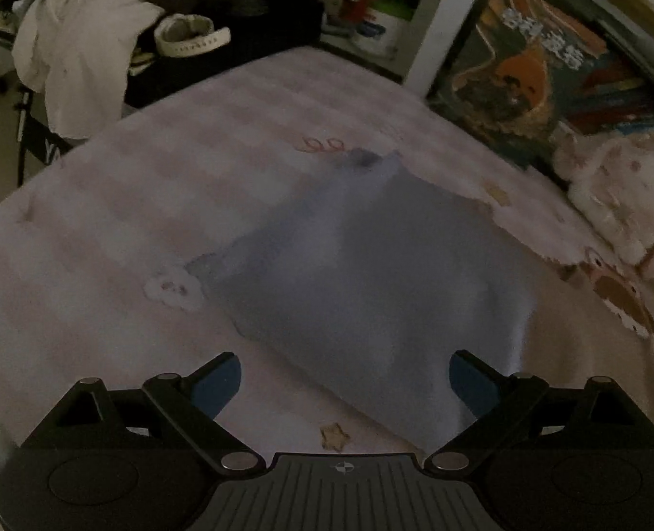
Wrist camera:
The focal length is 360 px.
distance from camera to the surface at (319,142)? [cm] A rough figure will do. The surface at (319,142) sits about 32 cm away.
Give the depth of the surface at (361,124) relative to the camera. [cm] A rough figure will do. Maybe 37 cm.
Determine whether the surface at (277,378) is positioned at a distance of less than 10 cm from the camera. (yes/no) No
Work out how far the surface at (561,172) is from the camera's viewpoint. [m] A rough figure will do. About 0.42 m.
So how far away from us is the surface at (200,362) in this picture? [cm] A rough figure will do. About 18 cm from the camera.
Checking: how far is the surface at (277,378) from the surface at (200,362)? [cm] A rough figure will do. The distance is about 4 cm.
